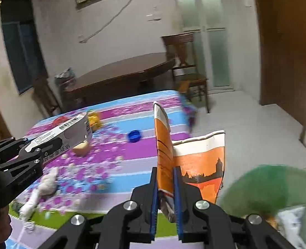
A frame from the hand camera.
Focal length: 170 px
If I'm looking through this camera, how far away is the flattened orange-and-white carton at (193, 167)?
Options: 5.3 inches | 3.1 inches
5.3 inches
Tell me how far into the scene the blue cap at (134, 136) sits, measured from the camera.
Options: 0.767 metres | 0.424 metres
0.424 metres
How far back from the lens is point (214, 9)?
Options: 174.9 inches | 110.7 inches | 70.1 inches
70.1 inches
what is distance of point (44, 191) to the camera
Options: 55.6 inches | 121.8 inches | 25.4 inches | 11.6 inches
11.6 inches
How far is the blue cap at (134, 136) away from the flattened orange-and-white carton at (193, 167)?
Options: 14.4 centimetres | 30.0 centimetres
30.0 centimetres
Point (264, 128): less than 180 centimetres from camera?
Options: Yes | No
Yes
